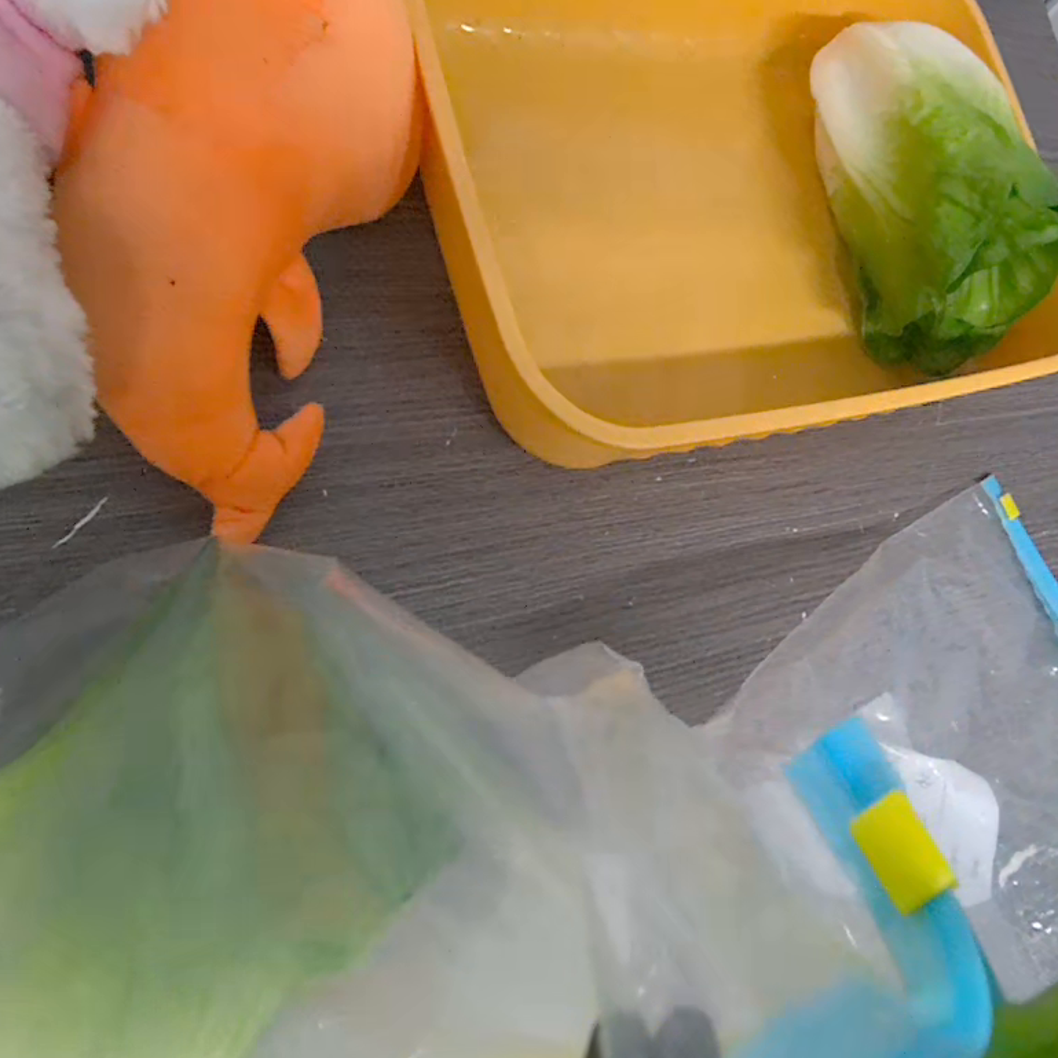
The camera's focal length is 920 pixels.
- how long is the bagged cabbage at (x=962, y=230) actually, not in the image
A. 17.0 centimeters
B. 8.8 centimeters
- A. 17.0 centimeters
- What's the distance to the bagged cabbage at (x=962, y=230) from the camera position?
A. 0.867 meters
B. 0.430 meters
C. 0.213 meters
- B. 0.430 meters
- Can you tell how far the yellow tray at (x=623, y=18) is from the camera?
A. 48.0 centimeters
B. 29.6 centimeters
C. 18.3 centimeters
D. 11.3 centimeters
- A. 48.0 centimeters
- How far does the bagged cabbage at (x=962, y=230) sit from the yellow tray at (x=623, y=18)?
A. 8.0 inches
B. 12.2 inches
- A. 8.0 inches
